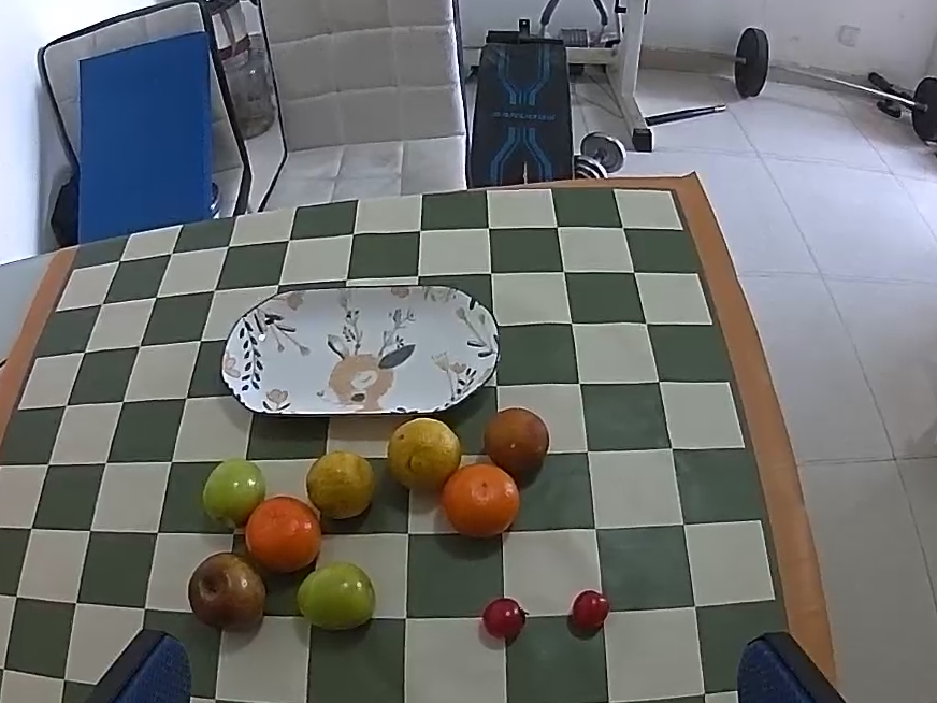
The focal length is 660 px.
<question>How long is the patterned oval plate at its longest point (m)?</question>
<answer>0.274</answer>
